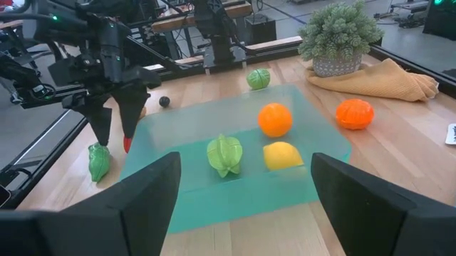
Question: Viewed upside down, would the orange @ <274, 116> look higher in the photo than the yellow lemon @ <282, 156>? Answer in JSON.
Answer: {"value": "no"}

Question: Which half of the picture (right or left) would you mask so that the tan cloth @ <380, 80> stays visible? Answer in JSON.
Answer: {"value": "left"}

